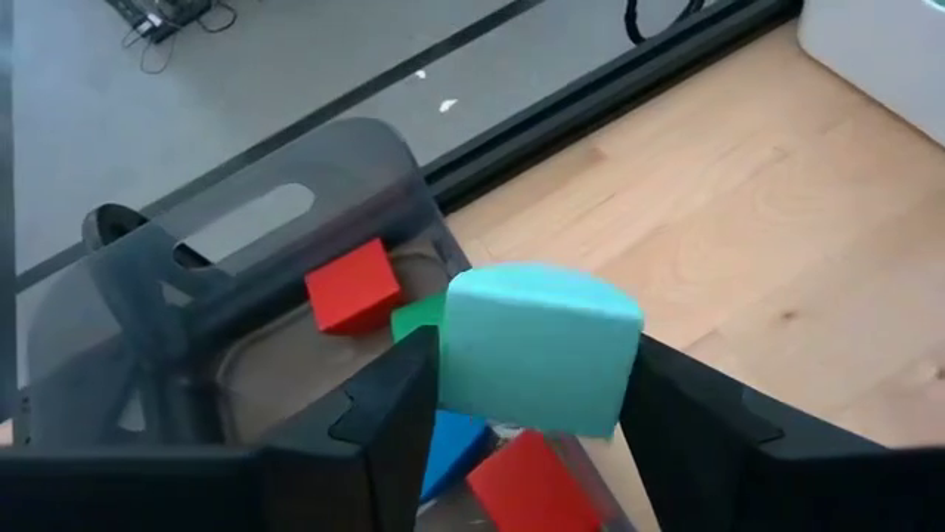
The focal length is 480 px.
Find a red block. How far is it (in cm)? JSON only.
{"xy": [355, 284], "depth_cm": 20.7}
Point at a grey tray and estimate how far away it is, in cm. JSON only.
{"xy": [176, 296], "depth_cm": 19.5}
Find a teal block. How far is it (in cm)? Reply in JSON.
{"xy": [539, 333], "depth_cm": 9.2}
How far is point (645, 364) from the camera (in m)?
0.085
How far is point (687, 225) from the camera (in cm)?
21.4
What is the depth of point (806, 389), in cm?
17.7
